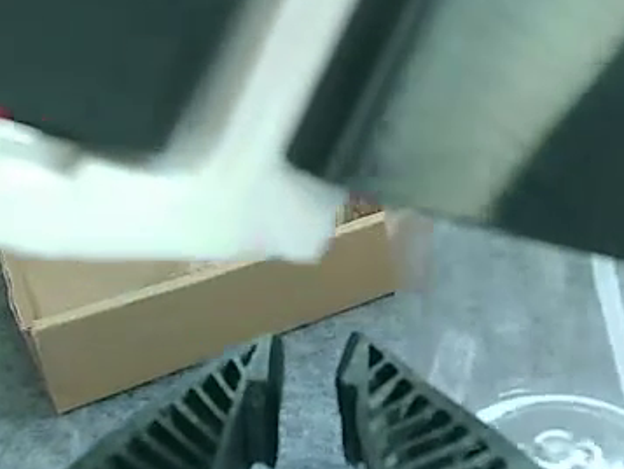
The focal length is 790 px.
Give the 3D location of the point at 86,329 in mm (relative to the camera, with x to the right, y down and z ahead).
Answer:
(-78, 33, 279)

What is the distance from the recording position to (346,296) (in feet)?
1.07

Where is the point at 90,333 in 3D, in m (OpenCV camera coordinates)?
(-0.077, 0.034, 0.280)

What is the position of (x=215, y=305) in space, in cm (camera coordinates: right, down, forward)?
(-3.6, 2.7, 30.1)

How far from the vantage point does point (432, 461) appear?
3.74 inches

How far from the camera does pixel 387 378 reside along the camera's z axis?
112 millimetres

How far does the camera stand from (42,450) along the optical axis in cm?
26.7

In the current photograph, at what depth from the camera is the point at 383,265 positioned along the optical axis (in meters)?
0.33

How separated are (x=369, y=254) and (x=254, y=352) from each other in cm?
21.1

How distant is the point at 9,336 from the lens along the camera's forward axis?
0.31 m

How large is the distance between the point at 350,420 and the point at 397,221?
0.23 metres

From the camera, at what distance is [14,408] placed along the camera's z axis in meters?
0.28

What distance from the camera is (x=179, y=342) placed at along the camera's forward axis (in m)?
0.30

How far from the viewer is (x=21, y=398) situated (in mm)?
286
